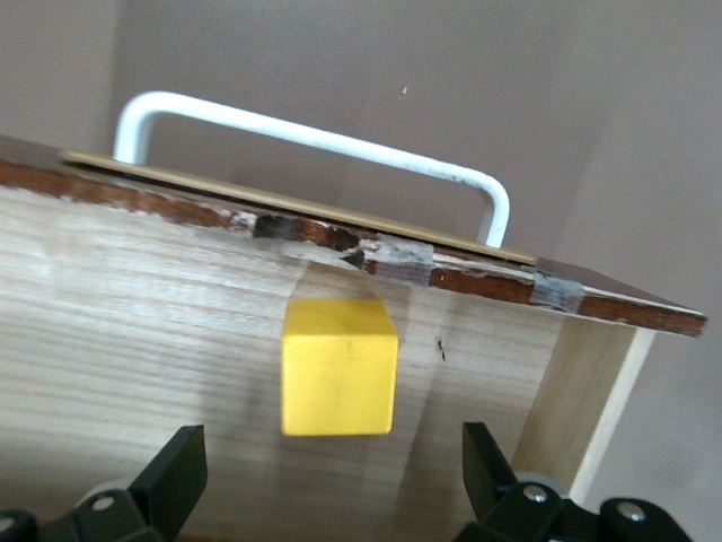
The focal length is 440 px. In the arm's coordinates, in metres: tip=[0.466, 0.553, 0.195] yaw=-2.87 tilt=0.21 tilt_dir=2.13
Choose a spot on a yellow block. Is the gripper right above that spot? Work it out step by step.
Yellow block: at (339, 366)
Going straight down, the gripper lands at: (334, 404)
Offset right in the picture ≈ 0.003 m
Offset up in the picture ≈ 0.018 m
Picture right, in the arm's axes = (cos(yaw), sin(yaw)) = (cos(-2.87), sin(-2.87)) = (-0.963, -0.268)
Picture up, in the arm's axes = (-sin(yaw), cos(yaw)) = (0.268, -0.963)
Move = offset right · picture right + offset up · picture up = 0.003 · (-0.963, -0.268) + 0.018 · (0.268, -0.963) = (0.002, -0.018) m
New position = tip + move = (0.466, 0.553) + (0.002, -0.018) = (0.468, 0.535) m
Distance to move = √(0.002² + (-0.018)²) = 0.018 m
Lined up (within 0.02 m)? 0.018 < 0.02, so yes
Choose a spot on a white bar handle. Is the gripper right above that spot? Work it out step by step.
White bar handle: at (316, 142)
Going straight down, the gripper lands at: (334, 404)
Offset right in the picture ≈ -0.004 m
Offset up in the picture ≈ 0.103 m
Picture right, in the arm's axes = (cos(yaw), sin(yaw)) = (cos(-2.87), sin(-2.87)) = (-0.963, -0.268)
Picture up, in the arm's axes = (-sin(yaw), cos(yaw)) = (0.268, -0.963)
Move = offset right · picture right + offset up · picture up = -0.004 · (-0.963, -0.268) + 0.103 · (0.268, -0.963) = (0.031, -0.098) m
New position = tip + move = (0.466, 0.553) + (0.031, -0.098) = (0.497, 0.455) m
Distance to move = √(0.031² + (-0.098)²) = 0.103 m
Lined up (within 0.02 m)? 0.103 ≥ 0.02, so no
